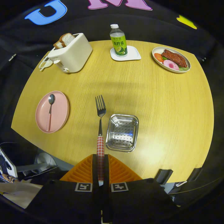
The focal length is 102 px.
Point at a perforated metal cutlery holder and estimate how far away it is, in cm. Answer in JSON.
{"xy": [122, 132], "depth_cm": 32.1}
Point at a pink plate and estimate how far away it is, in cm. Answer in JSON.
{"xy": [52, 111], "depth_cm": 43.3}
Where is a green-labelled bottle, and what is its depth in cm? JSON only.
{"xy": [118, 41], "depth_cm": 29.5}
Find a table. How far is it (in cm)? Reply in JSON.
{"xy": [164, 102], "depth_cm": 31.2}
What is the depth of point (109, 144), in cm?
31.6
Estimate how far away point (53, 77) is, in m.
0.499
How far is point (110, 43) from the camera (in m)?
0.458
